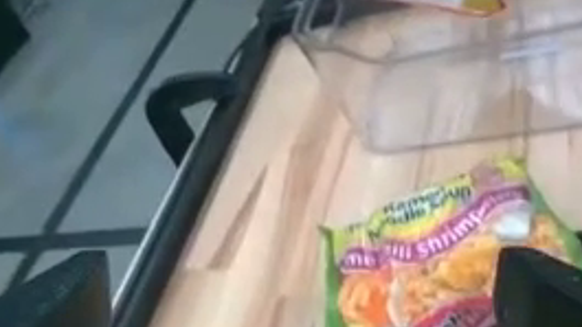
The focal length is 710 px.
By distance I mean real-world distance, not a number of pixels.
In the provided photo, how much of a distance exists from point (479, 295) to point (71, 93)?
299.0cm

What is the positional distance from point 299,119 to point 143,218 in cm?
165.5

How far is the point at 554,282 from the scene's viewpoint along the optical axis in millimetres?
94

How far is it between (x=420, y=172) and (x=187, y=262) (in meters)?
0.182

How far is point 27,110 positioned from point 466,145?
117.71 inches

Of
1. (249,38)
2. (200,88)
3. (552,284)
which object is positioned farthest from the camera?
(249,38)

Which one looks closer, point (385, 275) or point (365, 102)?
point (385, 275)

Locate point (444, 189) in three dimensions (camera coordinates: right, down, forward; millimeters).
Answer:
(86, 15, 409)

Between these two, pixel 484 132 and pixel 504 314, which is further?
pixel 484 132

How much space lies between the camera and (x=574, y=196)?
0.429m

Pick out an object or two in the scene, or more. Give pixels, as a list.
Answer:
- clear container [534, 34]

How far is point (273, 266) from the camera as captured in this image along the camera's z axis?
0.488 metres

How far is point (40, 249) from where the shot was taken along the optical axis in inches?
90.19

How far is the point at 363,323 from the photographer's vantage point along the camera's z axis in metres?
0.373

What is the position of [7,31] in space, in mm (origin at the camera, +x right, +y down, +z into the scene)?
(-1539, -716, 3763)

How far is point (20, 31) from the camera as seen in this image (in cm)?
384.3

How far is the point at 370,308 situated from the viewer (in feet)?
1.239

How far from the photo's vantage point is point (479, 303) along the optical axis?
1.150ft
